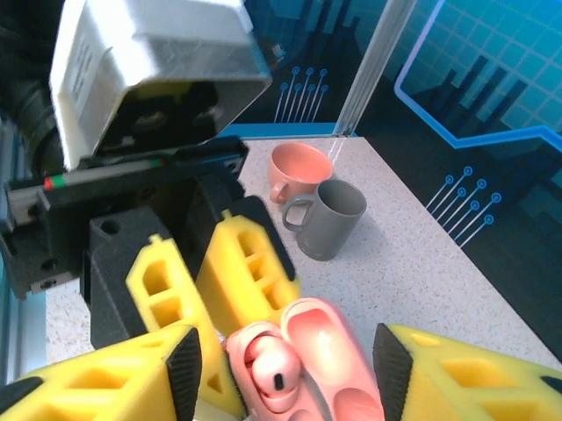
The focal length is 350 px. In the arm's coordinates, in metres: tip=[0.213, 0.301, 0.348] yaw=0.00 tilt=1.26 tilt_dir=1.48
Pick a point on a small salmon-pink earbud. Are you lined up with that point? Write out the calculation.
Small salmon-pink earbud: pixel (274, 360)
Where the gripper would land if it went straight down: (271, 367)
Error right in the picture ≈ 0.001 m
Error up in the picture ≈ 0.002 m
Picture right, in the arm's axes = (cos(yaw), sin(yaw)) = (cos(0.00), sin(0.00)) = (1.000, 0.000)
Picture up, in the arm's axes = (-sin(yaw), cos(yaw)) = (0.000, 1.000)
Move = error right · picture right + error up · picture up = 0.001 · (1.000, 0.000) + 0.002 · (0.000, 1.000) = (0.001, 0.002) m
Target = tip + move = (0.213, 0.301) + (0.001, 0.002) = (0.214, 0.303) m
Length of the move = √(0.001² + 0.002²) = 0.002 m
Lined up (within 0.02 m)? 0.002 < 0.02, so yes
